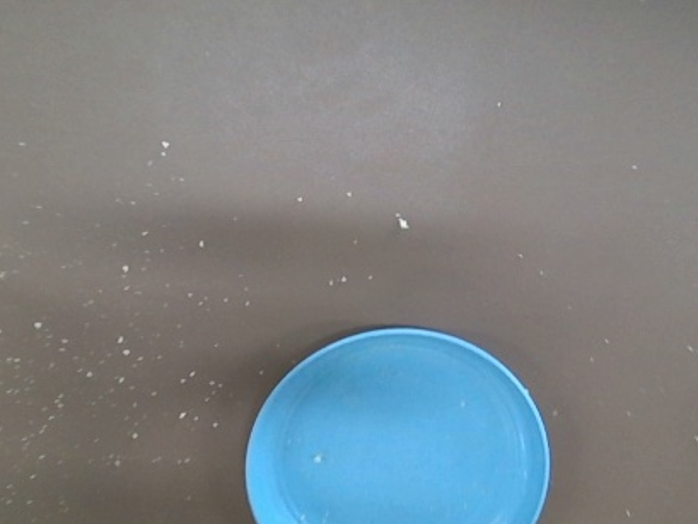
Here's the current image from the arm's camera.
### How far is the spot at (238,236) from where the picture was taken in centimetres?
41.9 centimeters

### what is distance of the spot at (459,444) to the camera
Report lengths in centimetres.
44.0 centimeters

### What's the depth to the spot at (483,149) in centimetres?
41.8 centimeters

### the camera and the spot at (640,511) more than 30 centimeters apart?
yes

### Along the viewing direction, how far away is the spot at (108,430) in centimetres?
43.7 centimeters

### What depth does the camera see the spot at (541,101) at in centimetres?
41.5 centimeters

